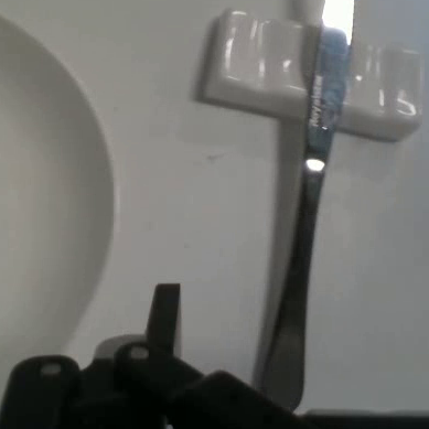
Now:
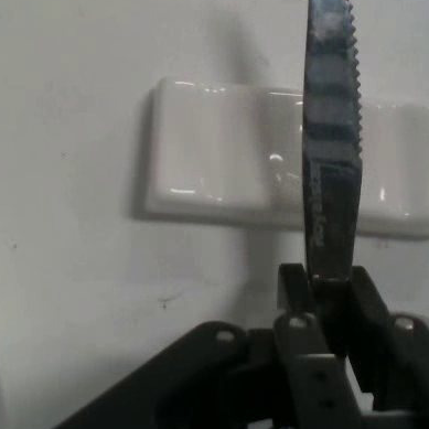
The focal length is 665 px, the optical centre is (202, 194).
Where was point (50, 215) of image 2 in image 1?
[141, 91]
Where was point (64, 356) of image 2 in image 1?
[142, 184]
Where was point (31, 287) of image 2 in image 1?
[124, 135]
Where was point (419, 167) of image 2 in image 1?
[393, 88]
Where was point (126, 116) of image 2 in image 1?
[197, 32]
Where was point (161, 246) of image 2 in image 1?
[213, 122]
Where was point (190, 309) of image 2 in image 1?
[228, 166]
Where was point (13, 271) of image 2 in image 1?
[113, 124]
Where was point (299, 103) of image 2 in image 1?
[317, 36]
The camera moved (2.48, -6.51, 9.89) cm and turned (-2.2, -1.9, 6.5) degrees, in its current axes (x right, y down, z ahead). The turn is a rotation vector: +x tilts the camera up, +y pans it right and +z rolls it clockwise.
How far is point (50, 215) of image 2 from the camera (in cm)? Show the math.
Same point in image 1: (141, 91)
Lens distortion: small
Corrected for the turn = (141, 91) rotated by (2.2, 1.9, -6.5) degrees = (150, 71)
Parallax in y = 71 − 215 = -144 px
Pixels from centre = 71 − 194 = -123 px
Depth = (focal length × move down − pixels from centre × move ahead) ÷ parallax = (665 × (-6.51) − (-123) × 9.89) ÷ (-144) = (-4329.15 − (-1216.47)) ÷ (-144) = -3112.68 ÷ (-144) = 21.6 cm
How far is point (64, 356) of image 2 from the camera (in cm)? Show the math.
Same point in image 1: (142, 184)
Lens distortion: small
Corrected for the turn = (142, 184) rotated by (2.2, 1.9, -6.5) degrees = (162, 164)
Parallax in y = 164 − 356 = -192 px
Pixels from centre = 164 − 194 = -30 px
Depth = (focal length × move down − pixels from centre × move ahead) ÷ parallax = (665 × (-6.51) − (-30) × 9.89) ÷ (-192) = (-4329.15 − (-296.7)) ÷ (-192) = -4032.45 ÷ (-192) = 21.0 cm
